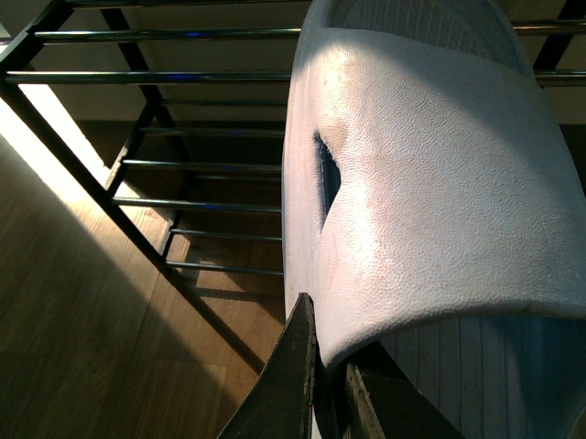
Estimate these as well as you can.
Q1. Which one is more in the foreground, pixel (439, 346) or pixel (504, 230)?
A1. pixel (504, 230)

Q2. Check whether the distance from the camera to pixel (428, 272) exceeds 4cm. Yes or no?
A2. yes

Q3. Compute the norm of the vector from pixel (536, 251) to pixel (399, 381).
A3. 3.3cm

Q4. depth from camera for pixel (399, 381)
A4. 6.3cm

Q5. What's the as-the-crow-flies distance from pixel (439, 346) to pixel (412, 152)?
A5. 8.6cm

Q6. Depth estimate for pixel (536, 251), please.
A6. 6.3cm

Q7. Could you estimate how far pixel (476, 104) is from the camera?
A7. 8.1cm

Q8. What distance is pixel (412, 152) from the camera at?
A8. 7.4cm

